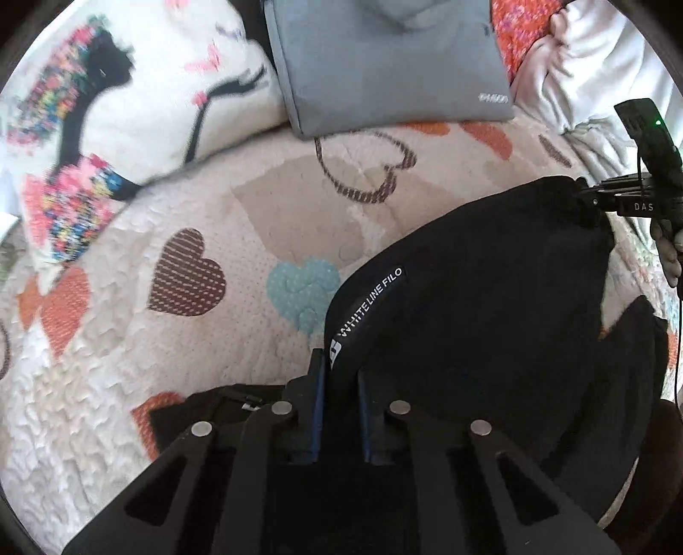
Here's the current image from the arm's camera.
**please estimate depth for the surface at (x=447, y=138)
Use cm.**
26.3 centimeters

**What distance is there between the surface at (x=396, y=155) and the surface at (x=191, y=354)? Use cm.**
25.5 centimeters

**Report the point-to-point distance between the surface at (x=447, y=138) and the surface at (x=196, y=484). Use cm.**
35.8 centimeters

